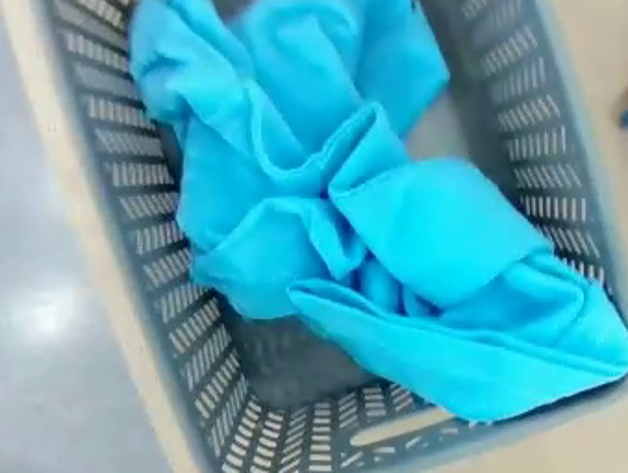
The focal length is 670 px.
How far does the crumpled turquoise cloth garment located at 358,227 lie from the point of view of this shot? A rough figure will do.
=> Roughly 13 inches.
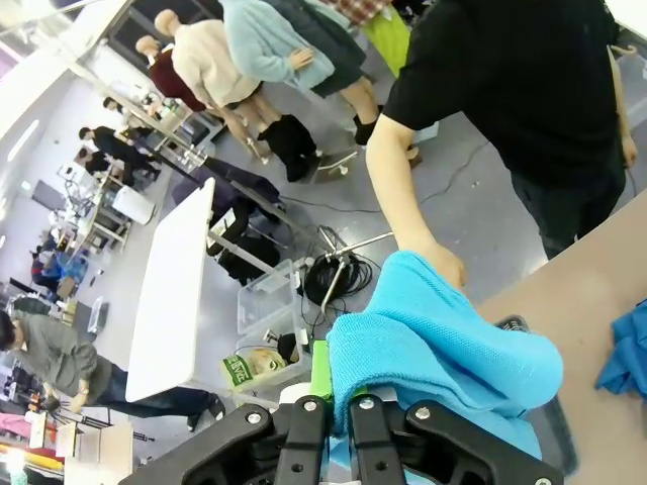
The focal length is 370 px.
How far does the packet located at 254,369 lie from the point of view of this shot? A rough figure will do.
=> Roughly 84 inches.
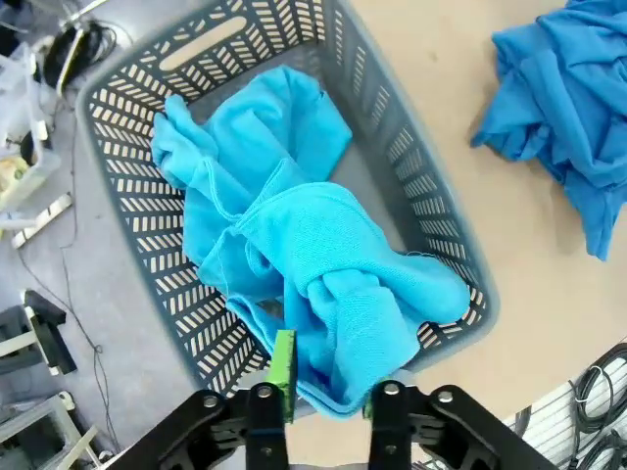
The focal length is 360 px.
How far does the point at 580,450 lie from the point of view of this shot? A rough figure will do.
=> Roughly 18 inches.
